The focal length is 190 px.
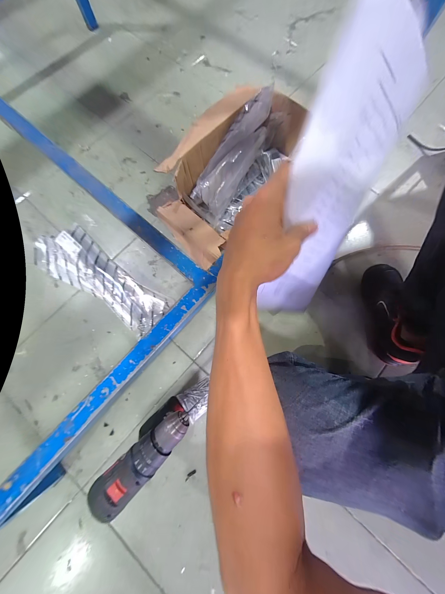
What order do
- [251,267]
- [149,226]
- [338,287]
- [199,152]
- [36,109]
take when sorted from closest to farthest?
[251,267], [149,226], [199,152], [338,287], [36,109]

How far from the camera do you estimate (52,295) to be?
1.881 ft

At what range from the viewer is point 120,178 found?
66.5 centimetres

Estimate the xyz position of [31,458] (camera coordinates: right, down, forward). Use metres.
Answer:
(-0.317, 0.268, 0.322)

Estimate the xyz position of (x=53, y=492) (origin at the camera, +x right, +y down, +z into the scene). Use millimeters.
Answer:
(-413, 478, 472)

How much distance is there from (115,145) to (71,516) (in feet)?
3.503

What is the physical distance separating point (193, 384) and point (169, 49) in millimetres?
1266

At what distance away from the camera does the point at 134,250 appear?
0.613 metres

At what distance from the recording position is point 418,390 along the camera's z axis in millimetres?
277

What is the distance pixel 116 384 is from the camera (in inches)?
13.83

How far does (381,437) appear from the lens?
0.206 metres

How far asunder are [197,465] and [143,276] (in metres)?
0.525

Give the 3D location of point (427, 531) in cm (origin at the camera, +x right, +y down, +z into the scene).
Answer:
(19.7, 22.5, 18.6)

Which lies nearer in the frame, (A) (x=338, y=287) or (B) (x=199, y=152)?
(B) (x=199, y=152)

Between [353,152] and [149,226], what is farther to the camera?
[149,226]

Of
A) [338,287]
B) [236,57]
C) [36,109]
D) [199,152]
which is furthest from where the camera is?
[236,57]

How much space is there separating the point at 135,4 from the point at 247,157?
3.189ft

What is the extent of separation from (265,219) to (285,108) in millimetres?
596

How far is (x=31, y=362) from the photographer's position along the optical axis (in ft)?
1.742

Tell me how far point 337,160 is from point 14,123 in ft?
2.452

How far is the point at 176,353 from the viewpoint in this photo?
54.3 centimetres

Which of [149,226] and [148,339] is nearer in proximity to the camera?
[148,339]

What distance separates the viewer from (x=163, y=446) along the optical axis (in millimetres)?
301
